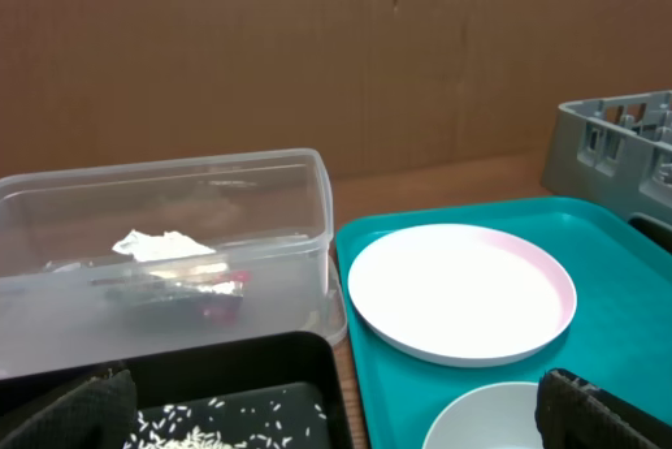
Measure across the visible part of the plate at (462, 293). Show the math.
True size ~ 18.2 cm
Edge pixels: (350, 295), (575, 295)
Apparent size = 575 - 350 = 225 px
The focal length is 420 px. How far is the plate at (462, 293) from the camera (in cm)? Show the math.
Distance from the camera = focal length * true size / apparent size = 420 * 18.2 / 225 = 34.0 cm
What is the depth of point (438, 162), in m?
0.655
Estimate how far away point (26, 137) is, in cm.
52.4
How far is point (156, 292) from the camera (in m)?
0.281
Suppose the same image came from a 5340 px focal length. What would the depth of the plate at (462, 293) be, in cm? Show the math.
Distance from the camera = focal length * true size / apparent size = 5340 * 18.2 / 225 = 431.9 cm
